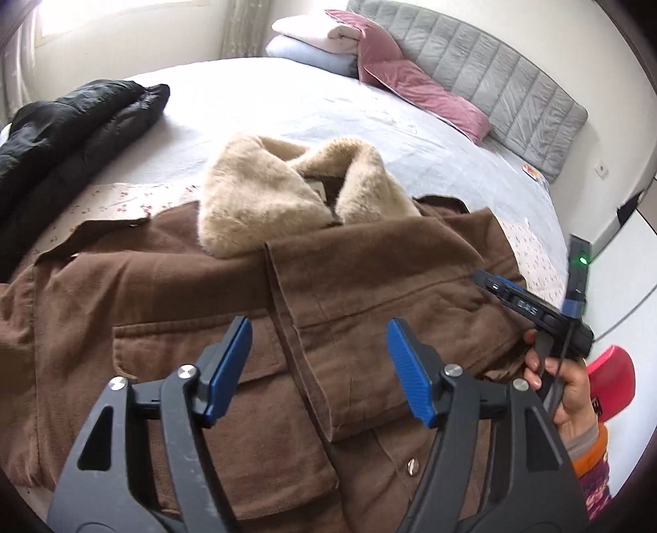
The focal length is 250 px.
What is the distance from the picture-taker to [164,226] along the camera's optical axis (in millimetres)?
211

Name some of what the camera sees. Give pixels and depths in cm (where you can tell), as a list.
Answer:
- grey headboard [513, 82]
- brown coat [172, 287]: 16.8 cm
- pink quilt [414, 82]: 98.0 cm
- black puffer jacket [74, 123]
- beige fur collar [254, 201]: 21.2 cm

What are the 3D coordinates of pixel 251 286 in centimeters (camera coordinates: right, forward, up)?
(-5.3, 19.1, -2.2)

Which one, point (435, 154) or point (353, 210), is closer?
point (353, 210)

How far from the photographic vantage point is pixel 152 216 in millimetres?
232

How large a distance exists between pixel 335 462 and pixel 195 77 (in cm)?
104.7

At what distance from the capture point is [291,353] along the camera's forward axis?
0.178m

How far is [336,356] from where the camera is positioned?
6.83 inches

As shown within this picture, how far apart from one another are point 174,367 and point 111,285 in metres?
0.084

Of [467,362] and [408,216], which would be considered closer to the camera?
[467,362]

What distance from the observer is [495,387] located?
67 millimetres

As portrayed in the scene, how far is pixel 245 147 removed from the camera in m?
0.244

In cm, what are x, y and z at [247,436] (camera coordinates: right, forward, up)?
(-4.6, 12.9, -11.6)

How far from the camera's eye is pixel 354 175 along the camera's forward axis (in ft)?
0.869

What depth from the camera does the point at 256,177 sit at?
0.736ft

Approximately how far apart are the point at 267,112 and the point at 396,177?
326 millimetres

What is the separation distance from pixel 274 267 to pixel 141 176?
259 mm

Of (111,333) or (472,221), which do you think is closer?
(111,333)
